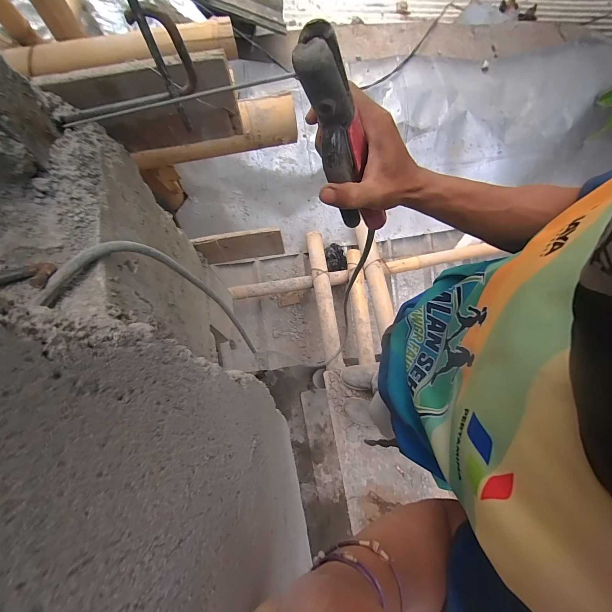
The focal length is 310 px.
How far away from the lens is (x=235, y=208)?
5.168 feet

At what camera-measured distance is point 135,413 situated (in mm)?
97

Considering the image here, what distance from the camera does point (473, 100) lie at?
158.7cm

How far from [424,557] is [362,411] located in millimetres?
1095

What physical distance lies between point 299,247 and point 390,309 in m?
0.629

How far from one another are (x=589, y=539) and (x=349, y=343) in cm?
170.2

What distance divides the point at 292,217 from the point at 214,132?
1279 mm

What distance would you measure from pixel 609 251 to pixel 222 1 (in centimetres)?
168.1

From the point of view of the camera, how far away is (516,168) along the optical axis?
171.5 cm

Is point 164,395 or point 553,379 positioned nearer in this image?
point 164,395

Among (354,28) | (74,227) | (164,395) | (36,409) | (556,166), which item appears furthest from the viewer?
(556,166)

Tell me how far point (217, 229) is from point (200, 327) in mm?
1194

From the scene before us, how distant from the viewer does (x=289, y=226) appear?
1.695 m

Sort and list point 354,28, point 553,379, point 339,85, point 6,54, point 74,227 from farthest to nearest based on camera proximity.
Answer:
point 354,28 > point 6,54 > point 74,227 > point 339,85 > point 553,379

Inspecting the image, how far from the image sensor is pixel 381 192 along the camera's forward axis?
28.0cm

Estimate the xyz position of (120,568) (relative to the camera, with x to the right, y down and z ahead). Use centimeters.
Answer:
(-4.7, 6.6, 7.7)

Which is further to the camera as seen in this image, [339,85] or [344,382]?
[344,382]

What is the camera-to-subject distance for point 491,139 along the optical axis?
163.2cm

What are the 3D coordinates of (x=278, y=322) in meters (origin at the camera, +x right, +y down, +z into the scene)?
(-0.164, 0.096, 1.799)

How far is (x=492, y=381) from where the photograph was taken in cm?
21.5

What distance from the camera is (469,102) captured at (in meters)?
1.584

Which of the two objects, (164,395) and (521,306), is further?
(521,306)

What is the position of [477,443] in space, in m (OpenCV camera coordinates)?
(0.115, 0.092, 0.204)
